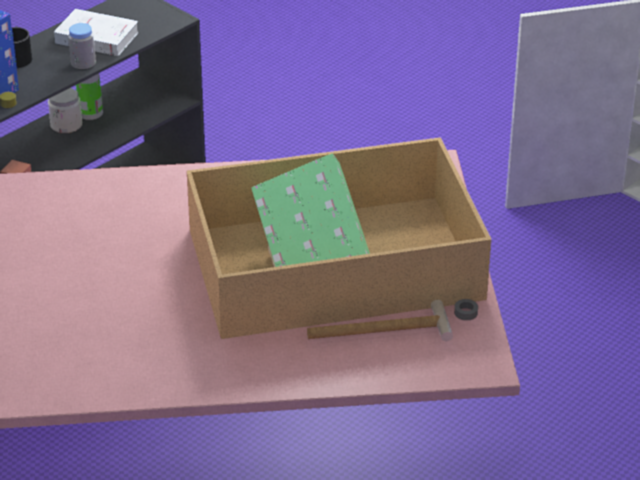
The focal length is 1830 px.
(1) From this vantage point, how far off is the hammer at (388, 325)?
a) 13.0 feet
b) 2.0 feet
c) 3.7 feet
d) 6.9 feet
Solution: a
(2) Compute the depth of the box at (310, 214) in camera coordinates.
a) 21.4 feet
b) 5.0 feet
c) 8.2 feet
d) 13.2 feet
Solution: d
(3) How much distance separates the camera from pixel (111, 33)?
a) 7.5 feet
b) 1.6 feet
c) 3.5 feet
d) 15.9 feet
Solution: d
(4) For my depth test, please say which of pixel (263, 140) and pixel (250, 177) is the farther object.
a) pixel (250, 177)
b) pixel (263, 140)
Solution: b
